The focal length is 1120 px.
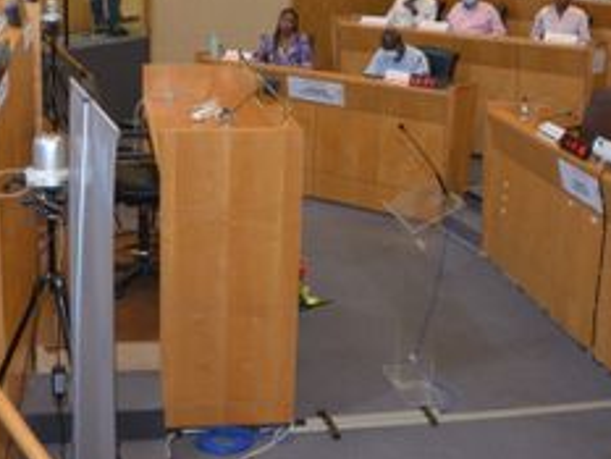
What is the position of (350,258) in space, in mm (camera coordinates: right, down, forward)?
(296, 188, 7645)

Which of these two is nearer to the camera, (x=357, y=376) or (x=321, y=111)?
(x=357, y=376)

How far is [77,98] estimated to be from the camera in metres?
2.84

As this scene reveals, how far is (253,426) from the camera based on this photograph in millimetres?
5376

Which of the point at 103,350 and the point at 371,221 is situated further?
the point at 371,221

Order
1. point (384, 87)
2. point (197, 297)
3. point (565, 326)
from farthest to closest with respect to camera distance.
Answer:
point (384, 87) → point (565, 326) → point (197, 297)

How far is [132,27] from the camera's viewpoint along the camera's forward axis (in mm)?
11627

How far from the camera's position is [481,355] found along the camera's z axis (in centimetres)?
625

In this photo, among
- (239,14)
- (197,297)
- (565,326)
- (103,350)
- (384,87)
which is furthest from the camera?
(239,14)

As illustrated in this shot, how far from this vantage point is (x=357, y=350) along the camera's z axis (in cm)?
623

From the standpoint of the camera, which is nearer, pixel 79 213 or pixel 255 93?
pixel 79 213

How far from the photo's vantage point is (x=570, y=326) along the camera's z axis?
6.45 m

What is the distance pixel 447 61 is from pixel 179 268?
4.29 meters

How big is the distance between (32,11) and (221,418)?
10.7 ft

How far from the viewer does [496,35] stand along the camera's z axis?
972 cm

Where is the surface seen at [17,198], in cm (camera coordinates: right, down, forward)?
(-101, -11, 390)

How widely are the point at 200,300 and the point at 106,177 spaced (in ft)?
9.21

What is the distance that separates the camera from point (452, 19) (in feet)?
33.5

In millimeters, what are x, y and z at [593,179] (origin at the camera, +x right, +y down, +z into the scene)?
(1505, -267, 5959)

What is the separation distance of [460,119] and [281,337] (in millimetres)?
3595

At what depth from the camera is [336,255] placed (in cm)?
768

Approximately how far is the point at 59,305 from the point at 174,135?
117 cm

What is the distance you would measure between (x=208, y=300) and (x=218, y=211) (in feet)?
1.38
